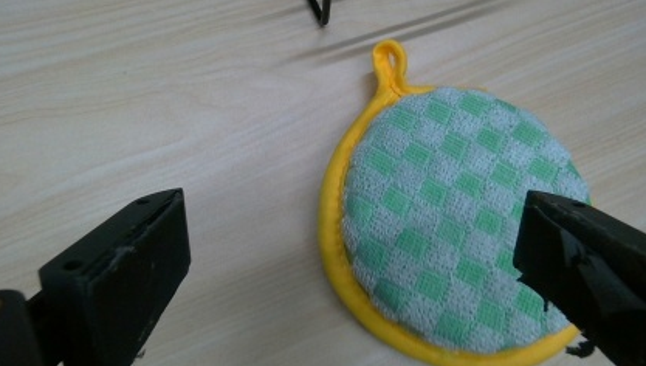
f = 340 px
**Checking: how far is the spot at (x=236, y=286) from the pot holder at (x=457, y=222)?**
Straight line: 3.7 inches.

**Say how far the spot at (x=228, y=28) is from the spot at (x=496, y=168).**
About 5.8 inches.

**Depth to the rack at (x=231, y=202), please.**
I don't see a rack.

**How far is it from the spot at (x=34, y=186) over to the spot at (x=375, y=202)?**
Roughly 5.8 inches in a straight line.

